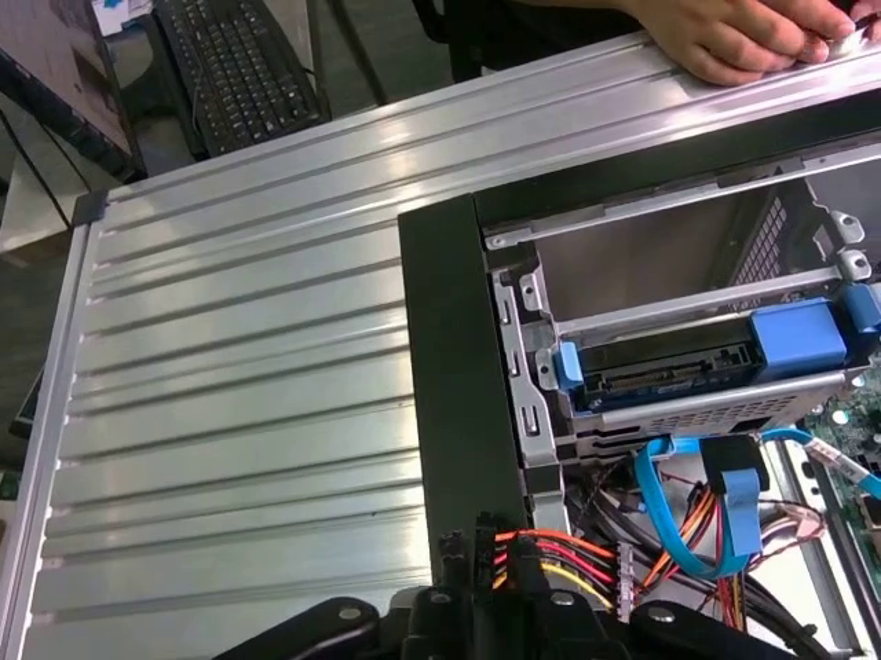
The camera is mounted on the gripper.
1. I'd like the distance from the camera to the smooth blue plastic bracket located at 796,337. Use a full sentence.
The distance from the camera to the smooth blue plastic bracket located at 796,337 is 19.8 cm.
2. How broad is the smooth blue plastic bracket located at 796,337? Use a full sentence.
The smooth blue plastic bracket located at 796,337 has a width of 2.7 cm.
